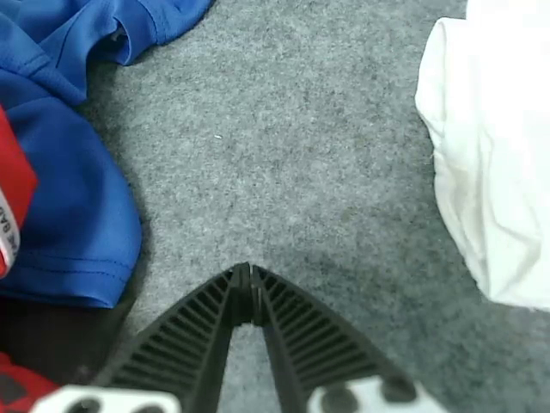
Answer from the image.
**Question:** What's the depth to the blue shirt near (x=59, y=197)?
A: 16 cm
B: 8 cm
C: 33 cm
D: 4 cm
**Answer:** A: 16 cm

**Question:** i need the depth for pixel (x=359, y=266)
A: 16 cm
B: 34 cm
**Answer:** A: 16 cm

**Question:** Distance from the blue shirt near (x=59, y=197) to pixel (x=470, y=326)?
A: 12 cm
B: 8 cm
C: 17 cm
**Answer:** C: 17 cm

